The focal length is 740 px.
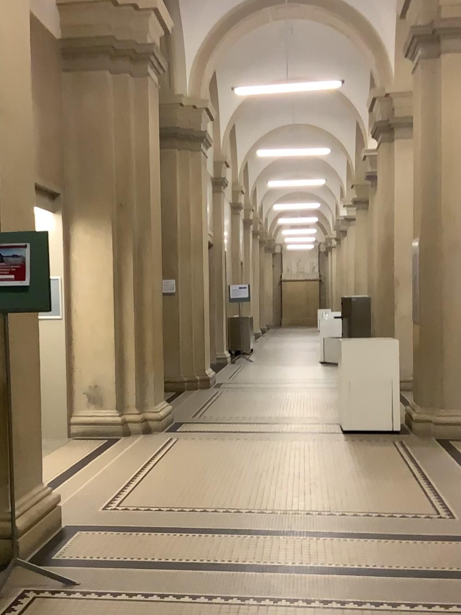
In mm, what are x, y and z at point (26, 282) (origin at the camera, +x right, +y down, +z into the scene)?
(-1020, -127, 3667)

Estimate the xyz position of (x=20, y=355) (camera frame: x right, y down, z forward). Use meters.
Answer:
(-1.21, 0.27, 4.20)

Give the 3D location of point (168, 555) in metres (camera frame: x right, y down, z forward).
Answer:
(-0.35, 1.39, 4.08)

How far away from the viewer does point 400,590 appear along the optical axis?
3.58 m

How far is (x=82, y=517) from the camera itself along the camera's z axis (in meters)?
4.69

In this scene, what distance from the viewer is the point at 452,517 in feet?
15.1

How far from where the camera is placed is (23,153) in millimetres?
4364

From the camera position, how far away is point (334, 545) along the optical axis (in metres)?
4.23

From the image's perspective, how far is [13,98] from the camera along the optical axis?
426 centimetres

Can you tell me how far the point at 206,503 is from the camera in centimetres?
491

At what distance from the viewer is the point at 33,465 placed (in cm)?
411

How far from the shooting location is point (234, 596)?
351cm
